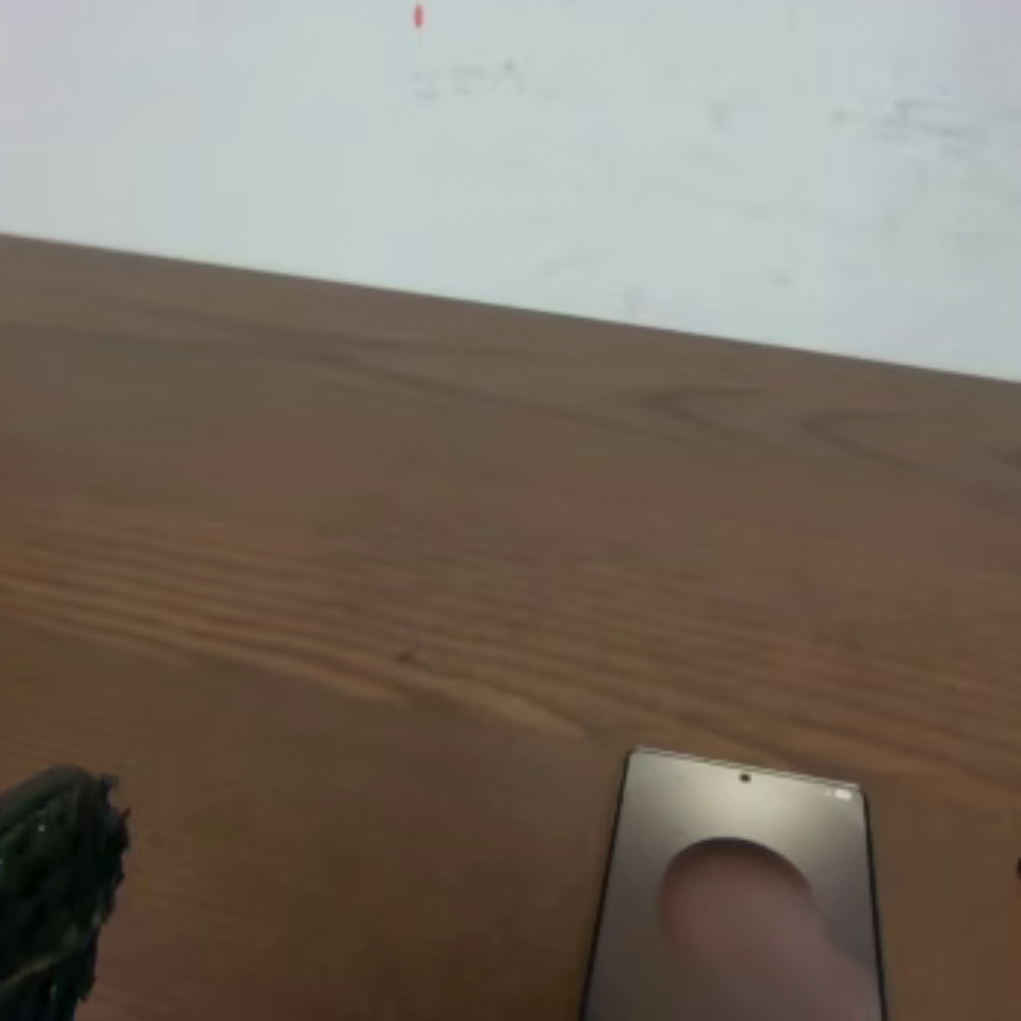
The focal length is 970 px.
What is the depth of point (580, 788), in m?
0.303
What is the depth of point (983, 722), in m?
0.345
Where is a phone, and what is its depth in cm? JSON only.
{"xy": [737, 921], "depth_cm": 26.1}
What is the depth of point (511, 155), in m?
0.574
